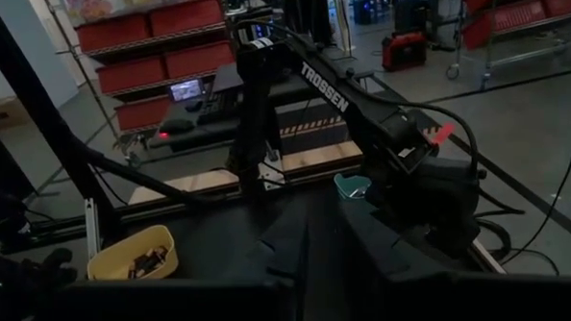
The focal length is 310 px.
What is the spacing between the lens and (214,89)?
106.7 cm

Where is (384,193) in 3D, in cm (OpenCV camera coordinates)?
(13.9, 4.7, 44.3)

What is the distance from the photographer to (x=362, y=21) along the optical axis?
5.029 m

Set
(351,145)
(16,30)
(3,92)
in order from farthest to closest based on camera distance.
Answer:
(3,92), (16,30), (351,145)

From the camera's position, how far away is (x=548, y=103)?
255.1 cm

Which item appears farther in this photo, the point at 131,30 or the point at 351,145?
the point at 131,30

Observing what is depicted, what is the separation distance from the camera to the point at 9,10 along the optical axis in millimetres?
3674

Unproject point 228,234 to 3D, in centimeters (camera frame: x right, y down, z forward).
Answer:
(-12.6, 16.4, 68.9)

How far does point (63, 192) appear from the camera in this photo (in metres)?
2.693

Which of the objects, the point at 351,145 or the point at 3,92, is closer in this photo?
the point at 351,145

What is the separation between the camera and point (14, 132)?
14.117 ft

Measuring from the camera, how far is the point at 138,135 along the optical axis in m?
3.133

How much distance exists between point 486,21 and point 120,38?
3.150 meters

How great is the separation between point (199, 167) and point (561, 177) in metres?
2.463

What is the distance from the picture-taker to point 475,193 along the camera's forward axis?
1.242 feet

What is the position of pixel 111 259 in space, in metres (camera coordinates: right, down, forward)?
(-0.364, 0.207, 0.650)

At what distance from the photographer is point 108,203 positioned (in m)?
0.744

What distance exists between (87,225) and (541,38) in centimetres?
411.0

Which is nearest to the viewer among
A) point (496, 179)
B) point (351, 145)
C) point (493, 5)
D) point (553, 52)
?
point (351, 145)

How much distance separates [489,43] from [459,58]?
17.64 inches

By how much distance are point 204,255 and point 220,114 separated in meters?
0.563

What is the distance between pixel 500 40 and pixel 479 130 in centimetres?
130.5

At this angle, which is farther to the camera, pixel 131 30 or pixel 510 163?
pixel 131 30
